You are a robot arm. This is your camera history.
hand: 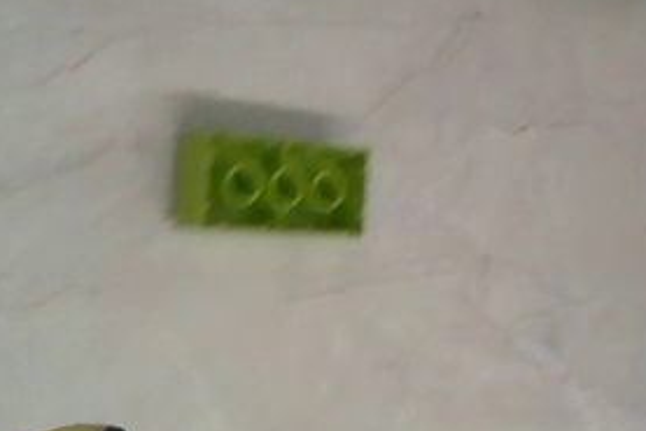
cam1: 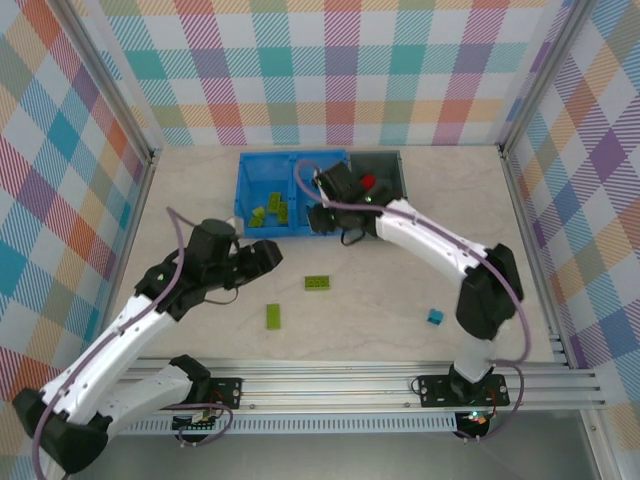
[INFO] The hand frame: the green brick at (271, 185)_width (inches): 1.2
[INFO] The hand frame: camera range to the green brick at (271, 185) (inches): 11.9
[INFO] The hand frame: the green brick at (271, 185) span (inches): 2.6
